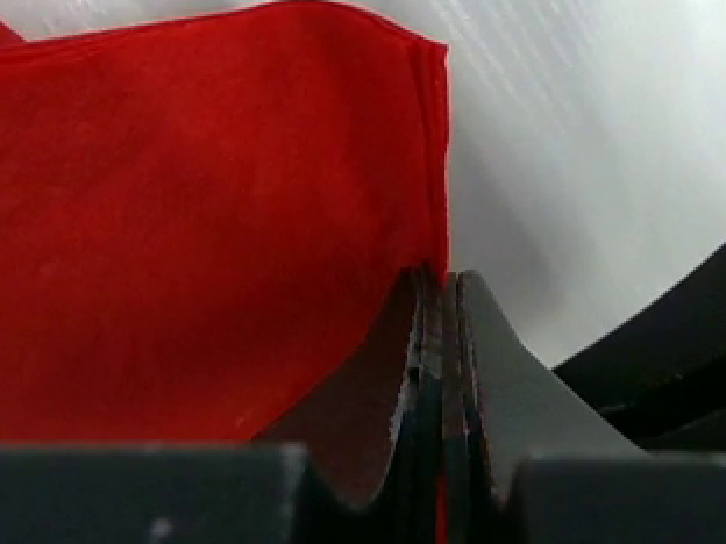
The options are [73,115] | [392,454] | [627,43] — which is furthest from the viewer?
[627,43]

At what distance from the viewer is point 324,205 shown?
136mm

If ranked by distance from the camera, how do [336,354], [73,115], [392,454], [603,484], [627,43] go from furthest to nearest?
1. [627,43]
2. [336,354]
3. [73,115]
4. [392,454]
5. [603,484]

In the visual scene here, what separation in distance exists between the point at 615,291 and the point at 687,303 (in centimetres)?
8.3

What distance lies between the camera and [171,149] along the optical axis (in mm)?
129

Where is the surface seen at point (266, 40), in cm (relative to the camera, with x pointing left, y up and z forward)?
(1.3, 3.2, 12.7)

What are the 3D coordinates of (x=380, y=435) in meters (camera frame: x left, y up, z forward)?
(-0.002, -0.015, 0.084)

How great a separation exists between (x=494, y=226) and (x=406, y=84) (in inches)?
2.70

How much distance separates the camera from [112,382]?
0.13m

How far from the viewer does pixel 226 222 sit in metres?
0.13

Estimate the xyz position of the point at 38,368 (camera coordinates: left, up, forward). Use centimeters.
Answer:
(4.3, -1.3, 12.9)

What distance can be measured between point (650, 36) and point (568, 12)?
26mm

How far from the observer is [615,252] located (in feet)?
0.69

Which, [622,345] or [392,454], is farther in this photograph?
[622,345]

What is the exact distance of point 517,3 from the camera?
186 mm

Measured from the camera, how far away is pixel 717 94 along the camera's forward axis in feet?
0.72

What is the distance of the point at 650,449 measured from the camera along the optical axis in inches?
5.10

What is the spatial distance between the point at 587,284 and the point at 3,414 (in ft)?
0.42

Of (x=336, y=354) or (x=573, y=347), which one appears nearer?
(x=336, y=354)

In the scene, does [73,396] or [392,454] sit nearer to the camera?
[392,454]

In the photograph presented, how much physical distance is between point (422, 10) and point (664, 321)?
0.261ft

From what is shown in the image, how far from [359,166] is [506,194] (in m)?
0.07

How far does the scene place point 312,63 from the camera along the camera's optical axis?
12.9cm
